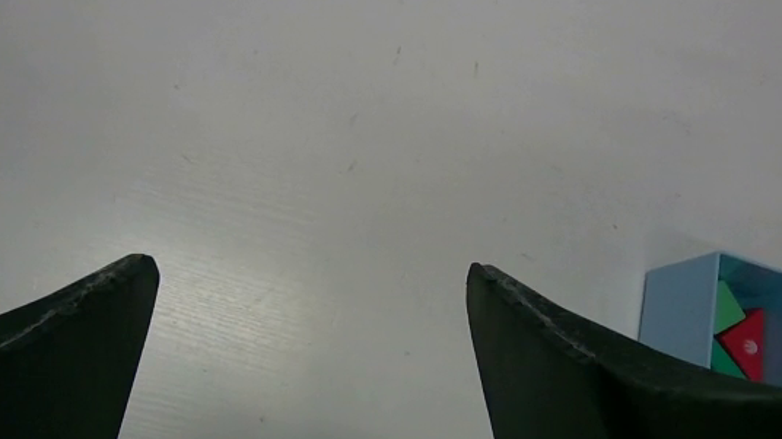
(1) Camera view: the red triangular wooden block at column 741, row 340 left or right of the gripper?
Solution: Right.
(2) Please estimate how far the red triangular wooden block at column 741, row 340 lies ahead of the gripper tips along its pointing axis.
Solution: 9.4 cm.
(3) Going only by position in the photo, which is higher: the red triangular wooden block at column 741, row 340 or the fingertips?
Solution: The fingertips.
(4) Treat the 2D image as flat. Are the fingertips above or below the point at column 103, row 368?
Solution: Above.
